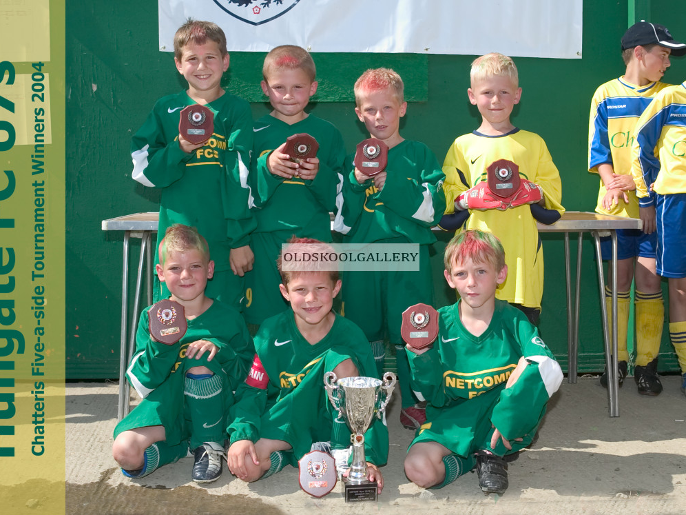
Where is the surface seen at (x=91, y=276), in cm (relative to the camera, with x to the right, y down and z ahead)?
(-169, 13, 454)

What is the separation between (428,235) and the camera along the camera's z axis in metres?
3.44

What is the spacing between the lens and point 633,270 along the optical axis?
4424 millimetres

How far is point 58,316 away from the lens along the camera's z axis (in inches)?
179

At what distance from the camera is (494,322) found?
9.66 feet

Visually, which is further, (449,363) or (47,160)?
(47,160)

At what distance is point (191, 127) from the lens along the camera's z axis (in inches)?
124

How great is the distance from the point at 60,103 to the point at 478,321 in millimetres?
3096

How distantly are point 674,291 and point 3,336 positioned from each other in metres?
4.34

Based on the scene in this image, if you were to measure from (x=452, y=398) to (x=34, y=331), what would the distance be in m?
3.00

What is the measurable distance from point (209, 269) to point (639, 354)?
280 cm

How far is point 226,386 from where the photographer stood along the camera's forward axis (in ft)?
10.0

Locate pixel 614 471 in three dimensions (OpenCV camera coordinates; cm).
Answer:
(121, 95, 298)

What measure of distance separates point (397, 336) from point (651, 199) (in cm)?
186

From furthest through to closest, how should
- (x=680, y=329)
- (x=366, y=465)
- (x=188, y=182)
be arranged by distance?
(x=680, y=329), (x=188, y=182), (x=366, y=465)

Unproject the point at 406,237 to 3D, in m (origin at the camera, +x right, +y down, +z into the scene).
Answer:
(0.32, -0.10, 3.39)

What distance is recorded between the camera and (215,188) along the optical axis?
3404 millimetres

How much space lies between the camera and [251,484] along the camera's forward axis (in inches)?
113

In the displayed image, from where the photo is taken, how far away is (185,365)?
3006 mm

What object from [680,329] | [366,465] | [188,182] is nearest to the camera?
[366,465]

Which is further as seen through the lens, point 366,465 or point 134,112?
point 134,112

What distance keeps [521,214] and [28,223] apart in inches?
125

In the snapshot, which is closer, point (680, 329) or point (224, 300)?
point (224, 300)
